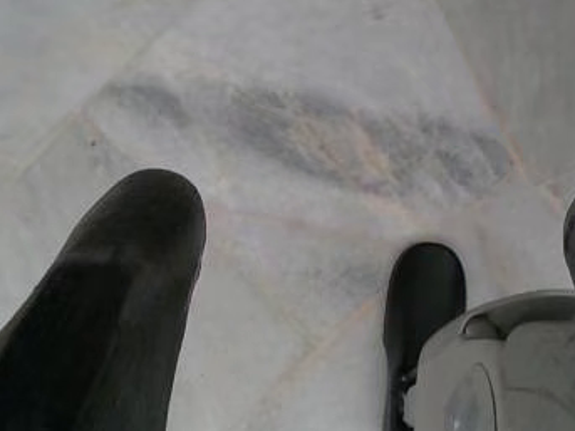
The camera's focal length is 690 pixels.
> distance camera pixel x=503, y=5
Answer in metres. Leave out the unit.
0.616
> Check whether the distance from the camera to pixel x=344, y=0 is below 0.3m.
no
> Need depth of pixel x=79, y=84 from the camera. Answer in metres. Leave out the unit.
0.665
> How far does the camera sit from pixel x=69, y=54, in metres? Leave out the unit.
0.667
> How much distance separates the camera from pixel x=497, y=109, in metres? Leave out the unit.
0.615
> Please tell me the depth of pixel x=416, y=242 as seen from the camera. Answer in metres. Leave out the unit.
0.619
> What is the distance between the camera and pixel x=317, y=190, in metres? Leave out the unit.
0.634
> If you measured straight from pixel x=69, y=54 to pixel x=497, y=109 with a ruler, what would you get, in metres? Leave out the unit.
0.416
